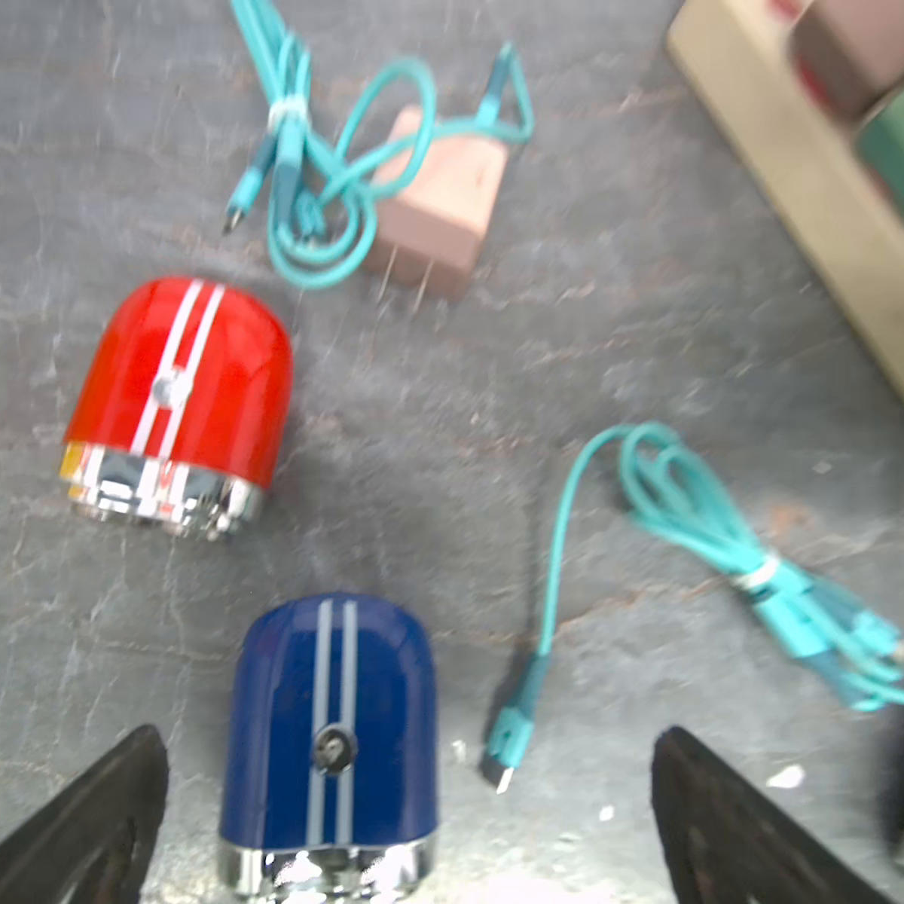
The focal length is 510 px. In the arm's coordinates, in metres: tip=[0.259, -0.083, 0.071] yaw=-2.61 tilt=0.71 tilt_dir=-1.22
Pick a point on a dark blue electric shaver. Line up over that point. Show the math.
Dark blue electric shaver: at (330, 743)
Spot straight below the gripper: (390, 698)
Gap right in the image ≈ -0.015 m
Gap up in the image ≈ -0.008 m
Image right, in the arm's axes = (cos(yaw), sin(yaw)) = (cos(-2.61), sin(-2.61)) = (-0.862, -0.507)
Image up, in the arm's axes = (-sin(yaw), cos(yaw)) = (0.507, -0.862)
Move = gap right * image right + gap up * image up = -0.015 * (-0.862, -0.507) + (-0.008) * (0.507, -0.862) = (0.009, 0.015) m
Target = tip + move = (0.259, -0.083) + (0.009, 0.015) = (0.268, -0.068) m
Distance to move = sqrt(0.009^2 + 0.015^2) = 0.017 m
Lined up already (within 0.02 m)? 0.017 < 0.02, so yes
